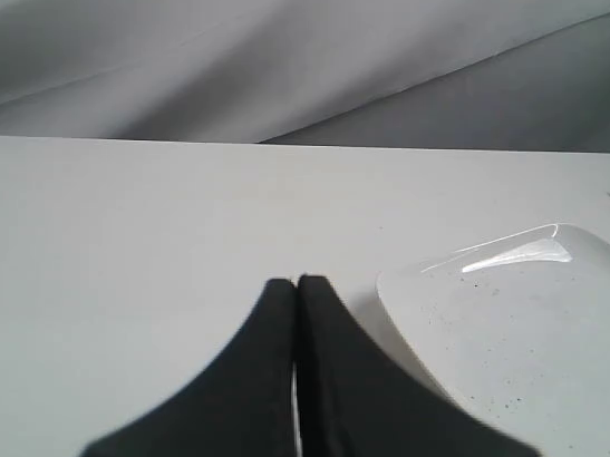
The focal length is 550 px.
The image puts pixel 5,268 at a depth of 428 mm.
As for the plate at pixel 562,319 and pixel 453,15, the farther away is pixel 453,15.
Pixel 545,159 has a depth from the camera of 622 mm.
